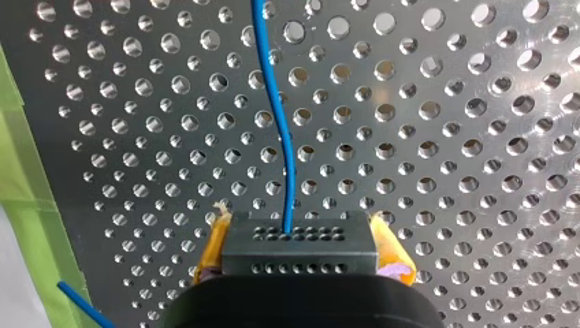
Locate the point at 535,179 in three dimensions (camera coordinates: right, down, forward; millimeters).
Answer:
(119, 2, 202)

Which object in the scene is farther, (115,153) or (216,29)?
(115,153)

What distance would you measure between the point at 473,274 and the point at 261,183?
12.9 centimetres

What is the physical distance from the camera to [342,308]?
0.080 meters

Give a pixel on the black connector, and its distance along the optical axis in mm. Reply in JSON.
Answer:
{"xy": [301, 252], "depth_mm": 104}

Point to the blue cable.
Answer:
(283, 137)

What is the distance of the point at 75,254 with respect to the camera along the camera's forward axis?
275mm

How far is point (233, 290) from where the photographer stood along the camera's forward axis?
3.34 inches

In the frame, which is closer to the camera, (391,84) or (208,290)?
(208,290)

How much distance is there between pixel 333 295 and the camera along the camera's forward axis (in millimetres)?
83

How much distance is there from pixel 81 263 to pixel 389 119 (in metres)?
0.222

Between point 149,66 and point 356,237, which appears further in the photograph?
point 149,66

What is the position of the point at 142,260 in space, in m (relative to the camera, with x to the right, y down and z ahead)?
(-0.097, 0.055, 0.268)

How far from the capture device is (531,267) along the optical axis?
225 millimetres

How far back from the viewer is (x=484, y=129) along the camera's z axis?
19.4cm

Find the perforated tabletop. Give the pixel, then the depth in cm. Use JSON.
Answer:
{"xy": [443, 137], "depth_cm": 19.9}

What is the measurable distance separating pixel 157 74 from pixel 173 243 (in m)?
0.106

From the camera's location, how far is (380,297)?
3.26 inches

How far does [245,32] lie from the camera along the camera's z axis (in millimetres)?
190

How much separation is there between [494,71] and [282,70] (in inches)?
3.73
